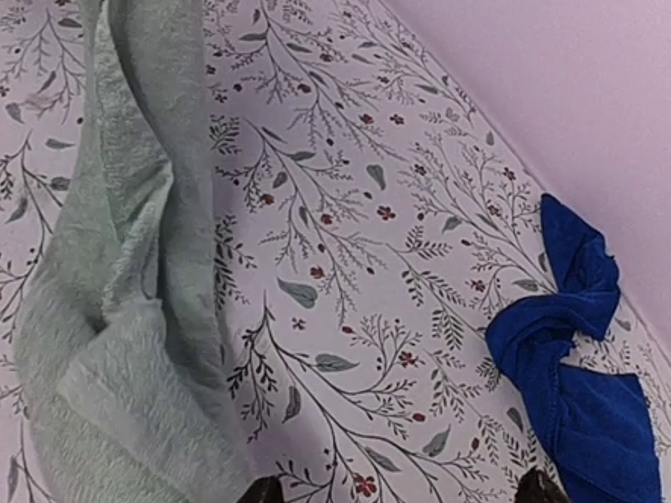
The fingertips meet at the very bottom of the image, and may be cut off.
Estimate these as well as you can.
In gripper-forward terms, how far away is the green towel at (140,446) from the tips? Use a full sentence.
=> Along where the gripper points, the separation between its tips and the green towel at (140,446) is 103 mm.
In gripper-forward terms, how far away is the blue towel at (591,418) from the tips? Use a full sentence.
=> Along where the gripper points, the separation between its tips and the blue towel at (591,418) is 235 mm.
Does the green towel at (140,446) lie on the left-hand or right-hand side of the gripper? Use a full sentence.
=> To bring the tool in line with the green towel at (140,446), nudge it left.
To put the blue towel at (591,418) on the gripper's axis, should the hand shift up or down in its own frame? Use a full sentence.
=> In the tool frame, the vertical direction toward the blue towel at (591,418) is down.
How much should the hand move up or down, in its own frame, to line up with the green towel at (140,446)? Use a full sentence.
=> The TCP, moving up or down in the gripper frame to center on the green towel at (140,446), needs to go 113 mm down.
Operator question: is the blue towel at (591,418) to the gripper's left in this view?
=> no
